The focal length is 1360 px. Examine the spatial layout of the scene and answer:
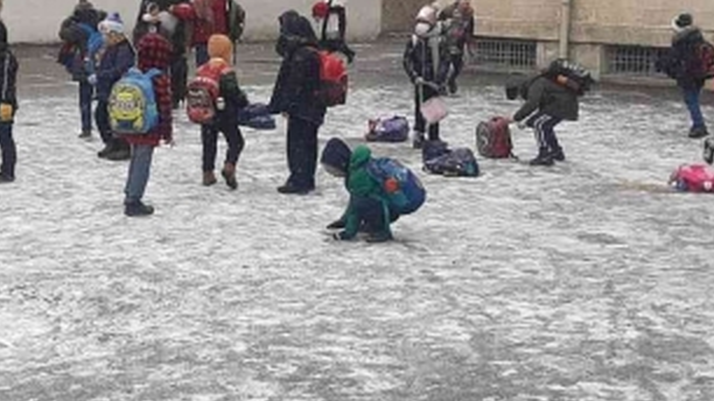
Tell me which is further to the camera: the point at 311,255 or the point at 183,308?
the point at 311,255

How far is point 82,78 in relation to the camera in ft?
48.6

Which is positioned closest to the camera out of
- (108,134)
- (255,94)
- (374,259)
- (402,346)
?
(402,346)

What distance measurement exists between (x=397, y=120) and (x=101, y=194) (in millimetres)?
4782

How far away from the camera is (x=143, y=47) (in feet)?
37.0

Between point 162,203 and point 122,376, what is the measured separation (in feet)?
15.7

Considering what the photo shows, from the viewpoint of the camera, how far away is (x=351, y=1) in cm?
3487

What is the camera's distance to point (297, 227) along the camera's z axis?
10.3 metres

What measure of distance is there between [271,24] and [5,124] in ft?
72.8

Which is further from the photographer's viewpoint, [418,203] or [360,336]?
[418,203]

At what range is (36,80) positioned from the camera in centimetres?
2224

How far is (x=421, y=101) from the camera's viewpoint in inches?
566

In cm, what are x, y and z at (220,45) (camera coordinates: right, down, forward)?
(-115, -131, 1135)

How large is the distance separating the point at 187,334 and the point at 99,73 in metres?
6.50

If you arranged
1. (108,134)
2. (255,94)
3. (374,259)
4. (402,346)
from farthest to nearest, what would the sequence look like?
(255,94) → (108,134) → (374,259) → (402,346)

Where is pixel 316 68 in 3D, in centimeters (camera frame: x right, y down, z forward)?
(-34, -109, 1116)

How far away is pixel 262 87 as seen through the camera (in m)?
21.7

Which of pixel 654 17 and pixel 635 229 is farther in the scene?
pixel 654 17

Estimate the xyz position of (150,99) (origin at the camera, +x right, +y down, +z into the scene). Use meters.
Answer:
(-1.61, -0.79, 10.43)

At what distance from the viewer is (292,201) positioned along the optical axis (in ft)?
37.5

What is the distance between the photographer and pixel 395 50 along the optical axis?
104 ft

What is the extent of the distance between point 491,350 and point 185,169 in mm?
6553

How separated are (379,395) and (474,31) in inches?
769
